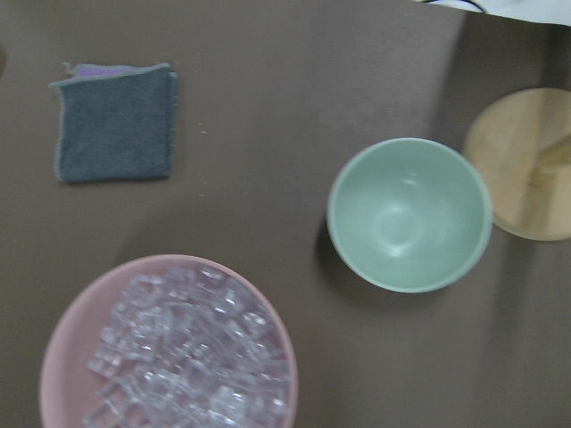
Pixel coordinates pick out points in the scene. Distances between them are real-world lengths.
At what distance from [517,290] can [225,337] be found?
27.2 cm

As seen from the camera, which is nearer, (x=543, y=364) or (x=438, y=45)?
(x=543, y=364)

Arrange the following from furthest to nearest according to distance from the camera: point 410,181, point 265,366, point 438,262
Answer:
point 410,181 → point 438,262 → point 265,366

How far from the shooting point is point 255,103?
17.32 inches

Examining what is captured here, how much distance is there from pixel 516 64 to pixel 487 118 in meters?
0.066

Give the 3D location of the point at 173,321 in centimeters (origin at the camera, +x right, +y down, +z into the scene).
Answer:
(-9.8, 9.4, 35.8)

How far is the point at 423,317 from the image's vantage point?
390 millimetres

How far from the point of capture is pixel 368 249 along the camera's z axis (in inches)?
15.43

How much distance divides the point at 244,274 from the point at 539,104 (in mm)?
336

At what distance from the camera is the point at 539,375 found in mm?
373

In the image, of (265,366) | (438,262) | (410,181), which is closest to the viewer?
(265,366)

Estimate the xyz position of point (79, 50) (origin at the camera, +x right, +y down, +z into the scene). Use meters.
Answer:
(-0.235, -0.185, 0.469)

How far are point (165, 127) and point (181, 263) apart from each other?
0.163 metres

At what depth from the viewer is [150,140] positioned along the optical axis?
1.425 ft

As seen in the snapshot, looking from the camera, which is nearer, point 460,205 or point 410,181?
point 460,205

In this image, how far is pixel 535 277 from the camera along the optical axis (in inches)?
15.18

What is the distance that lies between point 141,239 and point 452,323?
0.319 meters

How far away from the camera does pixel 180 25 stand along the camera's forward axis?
1.513 feet

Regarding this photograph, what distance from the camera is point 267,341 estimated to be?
0.337 m

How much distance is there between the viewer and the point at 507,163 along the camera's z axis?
15.75 inches

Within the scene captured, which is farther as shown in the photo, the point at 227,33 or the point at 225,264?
the point at 227,33

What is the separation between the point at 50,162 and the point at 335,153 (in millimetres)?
310

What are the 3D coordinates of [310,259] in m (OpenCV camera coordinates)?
(0.024, 0.046, 0.409)
